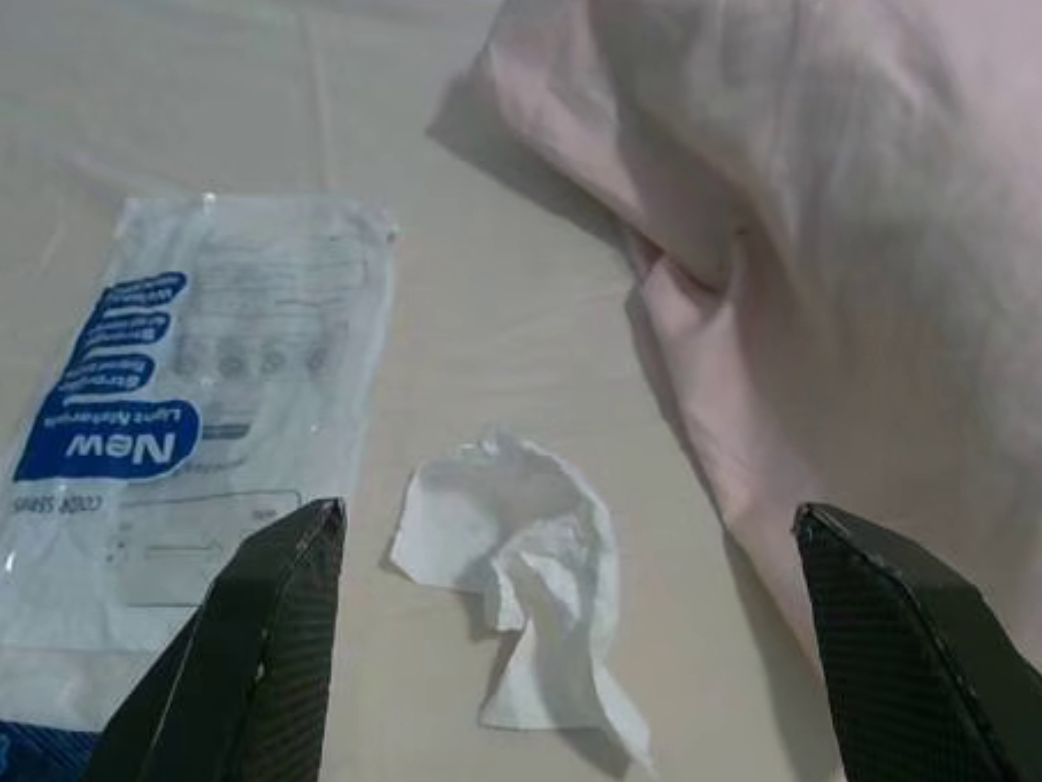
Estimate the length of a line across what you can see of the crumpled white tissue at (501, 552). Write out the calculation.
Physical size ≈ 11.2 cm
Opposite edges: (481, 440), (533, 730)
Size in the image = √((533 − 481)² + (730 − 440)²) = 295 px
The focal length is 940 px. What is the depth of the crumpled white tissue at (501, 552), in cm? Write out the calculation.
Distance = focal length × physical size ÷ size in the image = 940 × 11.2 ÷ 295 = 35.7 cm
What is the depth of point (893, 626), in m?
0.09
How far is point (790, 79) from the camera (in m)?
0.38
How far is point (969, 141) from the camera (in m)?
0.33
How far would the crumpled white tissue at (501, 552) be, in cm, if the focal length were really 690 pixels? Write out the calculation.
Distance = focal length × physical size ÷ size in the image = 690 × 11.2 ÷ 295 = 26.2 cm
